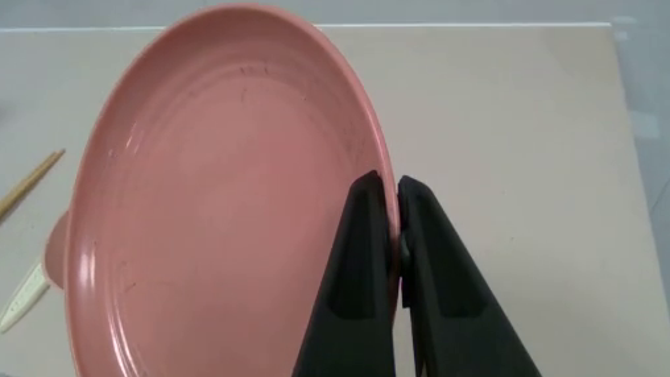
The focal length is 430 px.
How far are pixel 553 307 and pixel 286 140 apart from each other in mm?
255

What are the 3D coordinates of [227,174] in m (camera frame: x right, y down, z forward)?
(-0.041, -0.005, 0.167)

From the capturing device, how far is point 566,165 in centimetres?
39.5

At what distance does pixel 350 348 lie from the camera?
2.76 inches

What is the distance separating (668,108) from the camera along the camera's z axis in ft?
1.97

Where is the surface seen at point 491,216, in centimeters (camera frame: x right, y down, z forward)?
(13.8, 2.6, 37.1)

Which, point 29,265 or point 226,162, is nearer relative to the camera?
point 226,162

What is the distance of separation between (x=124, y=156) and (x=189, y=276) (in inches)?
2.30

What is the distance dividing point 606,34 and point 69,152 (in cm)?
70.6

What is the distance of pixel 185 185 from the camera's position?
0.578ft

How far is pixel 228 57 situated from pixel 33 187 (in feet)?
1.64

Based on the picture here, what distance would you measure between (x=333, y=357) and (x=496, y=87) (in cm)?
49.1

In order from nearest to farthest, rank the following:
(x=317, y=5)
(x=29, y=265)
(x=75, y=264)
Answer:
(x=75, y=264)
(x=29, y=265)
(x=317, y=5)

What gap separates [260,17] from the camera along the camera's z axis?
0.14 meters

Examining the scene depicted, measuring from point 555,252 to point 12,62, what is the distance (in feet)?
3.12

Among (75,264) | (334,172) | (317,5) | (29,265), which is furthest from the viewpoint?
(317,5)

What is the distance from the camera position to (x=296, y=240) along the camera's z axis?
14.7cm

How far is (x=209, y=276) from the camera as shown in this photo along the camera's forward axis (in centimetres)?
16.7

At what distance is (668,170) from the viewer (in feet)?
2.23

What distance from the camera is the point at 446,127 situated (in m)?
0.47

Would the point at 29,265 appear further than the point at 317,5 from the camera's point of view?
No

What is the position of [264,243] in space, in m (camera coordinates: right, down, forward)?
(-0.026, 0.020, 0.155)

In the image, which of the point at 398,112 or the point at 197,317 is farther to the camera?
the point at 398,112
